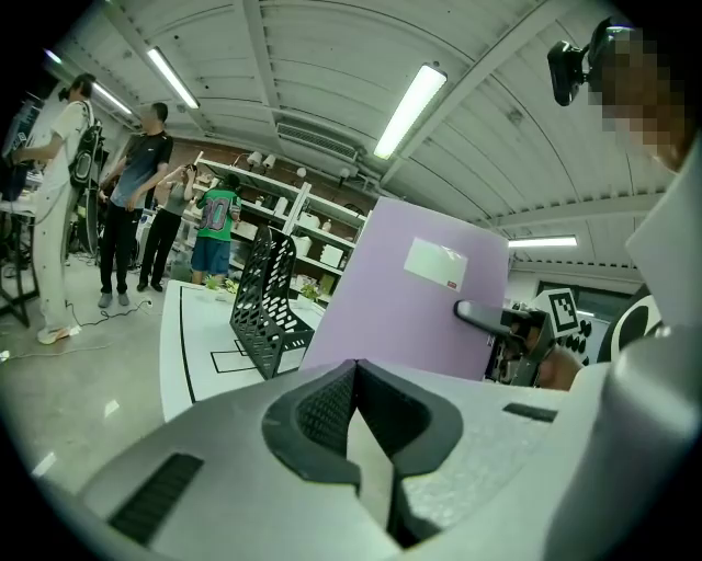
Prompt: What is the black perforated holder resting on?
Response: It is resting on a white table.

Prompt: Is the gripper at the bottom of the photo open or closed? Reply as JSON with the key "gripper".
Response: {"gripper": "open"}

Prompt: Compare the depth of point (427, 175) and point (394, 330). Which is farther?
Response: point (427, 175)

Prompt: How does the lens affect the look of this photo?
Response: It's a wide fisheye view, with curved lines and dark corners.

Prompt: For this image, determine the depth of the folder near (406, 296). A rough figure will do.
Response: 222mm

